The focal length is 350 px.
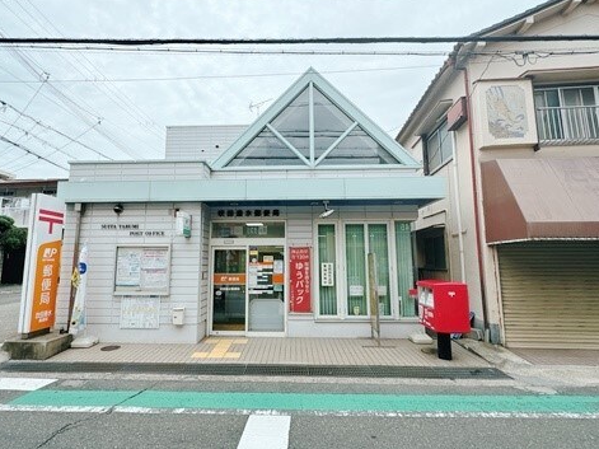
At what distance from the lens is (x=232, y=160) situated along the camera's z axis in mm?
9214

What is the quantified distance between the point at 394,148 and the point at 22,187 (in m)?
27.6

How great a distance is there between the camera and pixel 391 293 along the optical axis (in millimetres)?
8870

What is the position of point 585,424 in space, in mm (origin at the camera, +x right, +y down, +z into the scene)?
(3409, 2389, 4430)

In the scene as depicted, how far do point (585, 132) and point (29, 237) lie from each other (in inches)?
515

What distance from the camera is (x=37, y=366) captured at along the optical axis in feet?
20.3

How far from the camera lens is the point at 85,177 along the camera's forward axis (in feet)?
27.7

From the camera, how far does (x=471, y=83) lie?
9328mm

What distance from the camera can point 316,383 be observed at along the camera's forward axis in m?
5.71

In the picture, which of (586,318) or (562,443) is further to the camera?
(586,318)

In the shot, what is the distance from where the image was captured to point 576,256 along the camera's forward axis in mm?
8337

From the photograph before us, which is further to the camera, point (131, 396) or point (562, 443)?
point (131, 396)

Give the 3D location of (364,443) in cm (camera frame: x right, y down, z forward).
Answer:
(67, 233, 379)

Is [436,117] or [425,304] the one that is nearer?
[425,304]

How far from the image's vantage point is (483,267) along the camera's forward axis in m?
8.73

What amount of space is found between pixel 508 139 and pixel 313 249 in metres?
5.41

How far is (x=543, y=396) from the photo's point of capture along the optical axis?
539 centimetres

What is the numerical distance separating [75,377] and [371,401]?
4.91 metres

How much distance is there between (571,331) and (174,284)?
911 centimetres

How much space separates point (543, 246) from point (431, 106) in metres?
5.93

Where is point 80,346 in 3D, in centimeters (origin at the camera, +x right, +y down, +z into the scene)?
(-487, 269, 739)

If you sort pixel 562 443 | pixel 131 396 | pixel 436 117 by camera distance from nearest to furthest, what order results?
pixel 562 443 → pixel 131 396 → pixel 436 117

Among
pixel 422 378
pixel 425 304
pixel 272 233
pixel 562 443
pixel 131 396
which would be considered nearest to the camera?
pixel 562 443
